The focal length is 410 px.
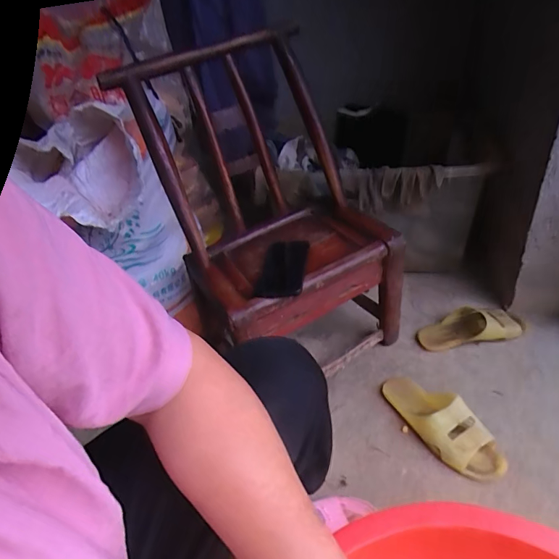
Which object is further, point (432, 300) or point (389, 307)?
point (432, 300)

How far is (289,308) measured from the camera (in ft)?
2.415

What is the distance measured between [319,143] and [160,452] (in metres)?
0.645

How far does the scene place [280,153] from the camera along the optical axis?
3.620ft

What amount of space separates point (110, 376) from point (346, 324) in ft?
2.605

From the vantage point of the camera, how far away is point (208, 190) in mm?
1265

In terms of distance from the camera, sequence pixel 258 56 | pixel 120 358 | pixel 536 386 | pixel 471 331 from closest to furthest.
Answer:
pixel 120 358 → pixel 536 386 → pixel 471 331 → pixel 258 56

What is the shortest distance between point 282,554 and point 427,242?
92.5 centimetres

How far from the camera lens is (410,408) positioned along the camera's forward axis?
77.3 cm

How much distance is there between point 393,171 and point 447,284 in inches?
13.37

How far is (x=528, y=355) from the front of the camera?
865 millimetres

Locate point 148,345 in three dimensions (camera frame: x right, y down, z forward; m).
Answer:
(-0.089, 0.044, 0.275)

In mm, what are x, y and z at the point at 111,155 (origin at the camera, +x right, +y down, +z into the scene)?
(-311, -231, 757)

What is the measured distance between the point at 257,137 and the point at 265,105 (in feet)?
1.442

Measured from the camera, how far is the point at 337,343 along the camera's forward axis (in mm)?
1021

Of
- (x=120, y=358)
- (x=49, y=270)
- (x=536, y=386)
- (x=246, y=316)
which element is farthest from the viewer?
(x=536, y=386)

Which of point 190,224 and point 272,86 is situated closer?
point 190,224

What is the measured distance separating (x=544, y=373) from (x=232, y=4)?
106.1cm

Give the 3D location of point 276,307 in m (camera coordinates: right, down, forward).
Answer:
(-0.006, 0.047, 0.687)

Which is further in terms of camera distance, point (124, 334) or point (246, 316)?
point (246, 316)

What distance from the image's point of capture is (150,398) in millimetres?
284

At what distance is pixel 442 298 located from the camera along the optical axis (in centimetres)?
100.7

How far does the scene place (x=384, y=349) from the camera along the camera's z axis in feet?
3.024
